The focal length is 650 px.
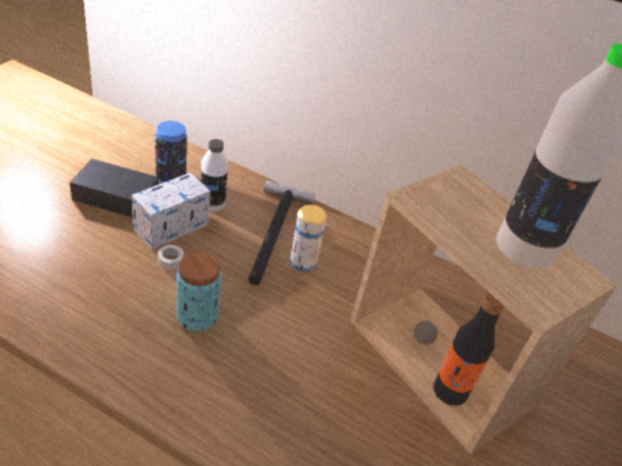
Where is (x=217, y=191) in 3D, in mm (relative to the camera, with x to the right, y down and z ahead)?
(-191, -85, 1327)

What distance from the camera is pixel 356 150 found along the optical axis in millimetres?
1665

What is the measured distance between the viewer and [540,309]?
85.7 cm

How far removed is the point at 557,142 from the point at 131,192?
2.721 ft

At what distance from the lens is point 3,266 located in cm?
117.1

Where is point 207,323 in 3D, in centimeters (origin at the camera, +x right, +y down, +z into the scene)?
(-17.9, 15.6, 111.7)

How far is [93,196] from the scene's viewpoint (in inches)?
51.26

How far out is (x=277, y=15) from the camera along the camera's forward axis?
5.109ft

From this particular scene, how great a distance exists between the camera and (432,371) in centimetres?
112.4

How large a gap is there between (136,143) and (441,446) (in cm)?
93.9

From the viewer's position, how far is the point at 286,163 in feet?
5.930

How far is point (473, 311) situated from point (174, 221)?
601 mm

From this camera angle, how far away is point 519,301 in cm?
86.2

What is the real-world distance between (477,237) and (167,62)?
1.187 meters

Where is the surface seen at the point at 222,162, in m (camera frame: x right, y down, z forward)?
(-0.176, -0.141, 1.291)

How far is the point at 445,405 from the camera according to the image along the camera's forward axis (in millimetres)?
1077

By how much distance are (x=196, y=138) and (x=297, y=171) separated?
0.344 m

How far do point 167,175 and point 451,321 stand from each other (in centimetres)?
65.5
